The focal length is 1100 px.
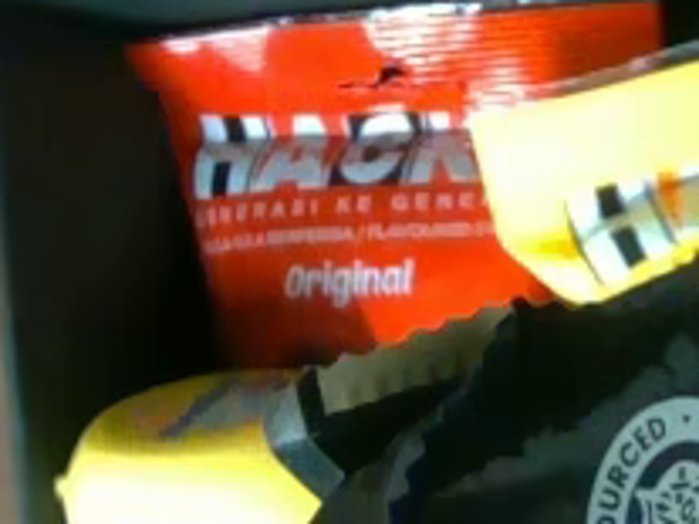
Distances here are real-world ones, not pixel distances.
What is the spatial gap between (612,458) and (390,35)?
16.8 centimetres

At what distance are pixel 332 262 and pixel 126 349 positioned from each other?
0.149 feet

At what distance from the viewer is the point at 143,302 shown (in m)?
0.243

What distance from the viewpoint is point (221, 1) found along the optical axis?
0.220 metres

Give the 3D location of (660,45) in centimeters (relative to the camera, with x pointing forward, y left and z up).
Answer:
(21.3, -6.2, 4.4)

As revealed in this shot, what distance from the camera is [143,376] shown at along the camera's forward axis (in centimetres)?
24.1

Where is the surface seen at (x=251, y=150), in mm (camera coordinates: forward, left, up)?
(249, 20, 24)

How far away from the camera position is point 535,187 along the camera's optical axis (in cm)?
20.4

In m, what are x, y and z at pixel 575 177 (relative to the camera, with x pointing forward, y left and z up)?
(0.202, -0.043, 0.016)

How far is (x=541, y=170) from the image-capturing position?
203mm

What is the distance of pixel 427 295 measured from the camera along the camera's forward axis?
21.6 cm

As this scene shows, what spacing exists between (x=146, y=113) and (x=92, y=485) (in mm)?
83

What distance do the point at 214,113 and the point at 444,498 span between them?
0.193m

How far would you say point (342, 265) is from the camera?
226mm

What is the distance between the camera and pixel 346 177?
23.2 cm

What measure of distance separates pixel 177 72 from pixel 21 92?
38 millimetres

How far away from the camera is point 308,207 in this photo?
0.767 ft
